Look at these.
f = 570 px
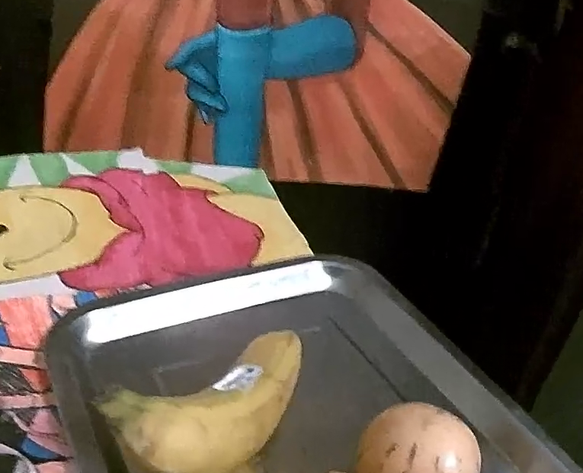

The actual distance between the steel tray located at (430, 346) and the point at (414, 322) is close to 2 centimetres.
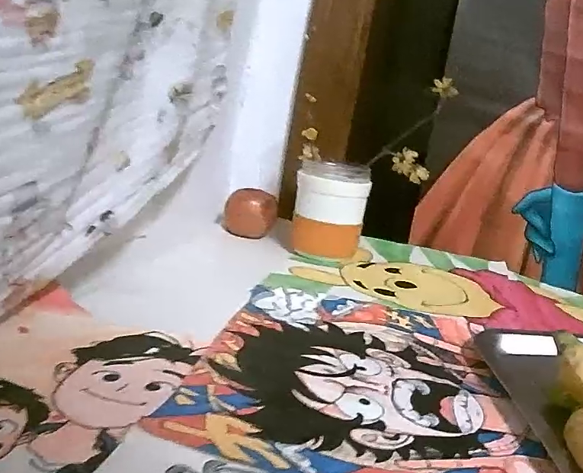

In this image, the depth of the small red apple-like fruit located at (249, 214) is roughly 67 centimetres.
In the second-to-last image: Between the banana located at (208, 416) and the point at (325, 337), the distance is 14 centimetres.
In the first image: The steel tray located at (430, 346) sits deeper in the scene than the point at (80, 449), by 9 centimetres.
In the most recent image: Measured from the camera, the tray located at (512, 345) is 43 centimetres away.
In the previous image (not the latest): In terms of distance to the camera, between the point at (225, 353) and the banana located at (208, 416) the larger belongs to the point at (225, 353).
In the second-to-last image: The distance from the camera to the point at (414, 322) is 32 centimetres.
